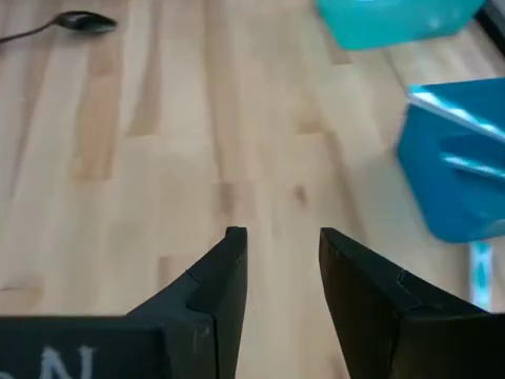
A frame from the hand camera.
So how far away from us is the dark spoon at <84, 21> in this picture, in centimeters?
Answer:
roughly 41.2 centimeters
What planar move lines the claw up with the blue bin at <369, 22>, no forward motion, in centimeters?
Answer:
right by 11.3 centimeters, up by 9.3 centimeters
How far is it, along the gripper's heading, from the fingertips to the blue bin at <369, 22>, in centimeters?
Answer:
roughly 32.5 centimeters
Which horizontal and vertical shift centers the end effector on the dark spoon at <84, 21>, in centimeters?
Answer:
left by 22.2 centimeters, up by 9.8 centimeters
